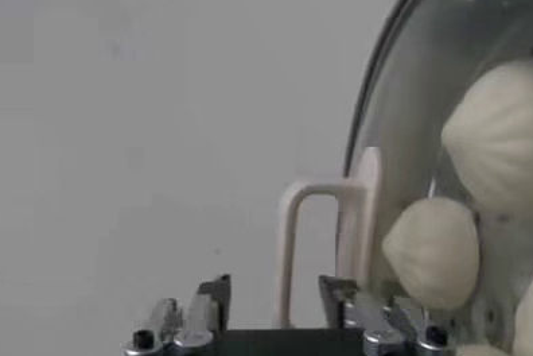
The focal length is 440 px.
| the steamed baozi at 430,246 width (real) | 60 millimeters |
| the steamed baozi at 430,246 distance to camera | 283 millimeters |
